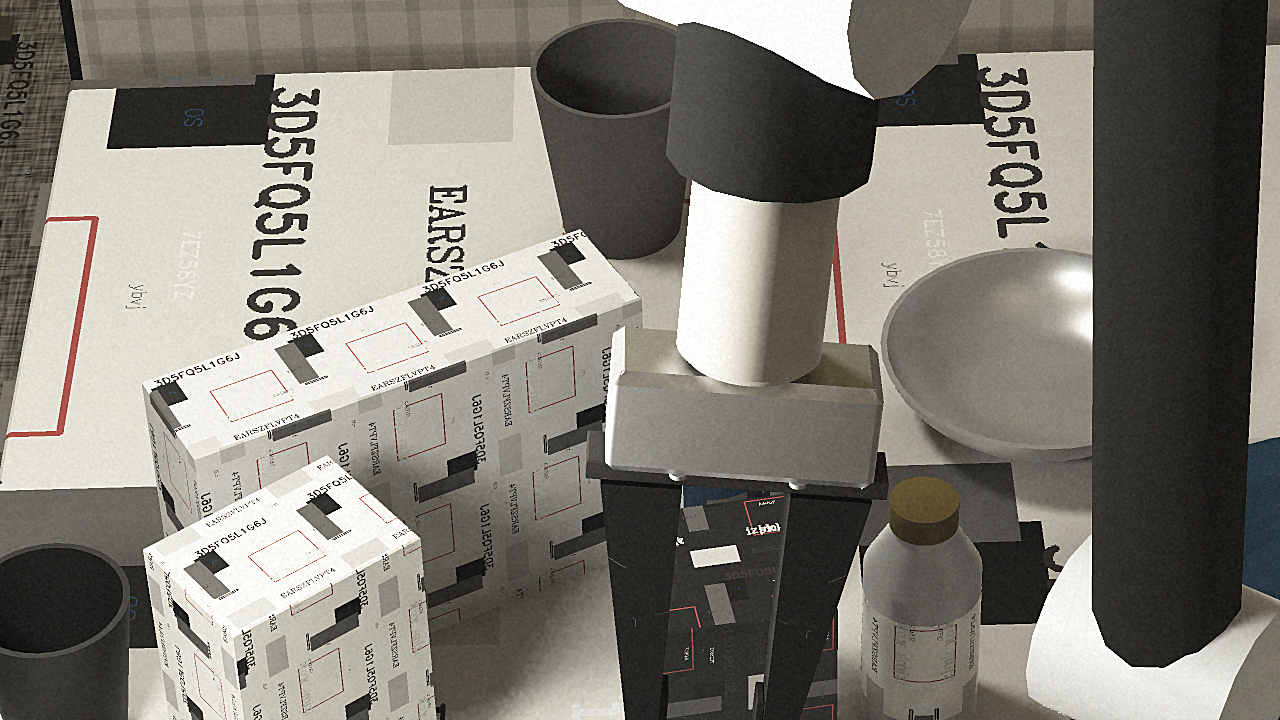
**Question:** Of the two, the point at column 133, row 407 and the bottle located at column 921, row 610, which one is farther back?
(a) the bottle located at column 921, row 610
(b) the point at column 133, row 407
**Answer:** b

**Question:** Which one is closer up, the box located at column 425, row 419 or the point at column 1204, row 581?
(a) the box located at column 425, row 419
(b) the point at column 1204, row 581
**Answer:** b

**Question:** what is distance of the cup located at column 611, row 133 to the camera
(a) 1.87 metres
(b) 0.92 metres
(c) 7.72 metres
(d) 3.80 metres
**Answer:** a

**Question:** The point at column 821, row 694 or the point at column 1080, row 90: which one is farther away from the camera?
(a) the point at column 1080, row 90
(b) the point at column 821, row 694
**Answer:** a

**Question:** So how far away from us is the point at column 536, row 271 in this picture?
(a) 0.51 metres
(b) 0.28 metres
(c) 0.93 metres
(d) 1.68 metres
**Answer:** d

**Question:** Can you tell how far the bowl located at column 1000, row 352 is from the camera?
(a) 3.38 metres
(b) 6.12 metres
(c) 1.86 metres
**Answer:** c

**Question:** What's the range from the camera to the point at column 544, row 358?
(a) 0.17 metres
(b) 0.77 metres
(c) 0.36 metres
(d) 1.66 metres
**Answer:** d

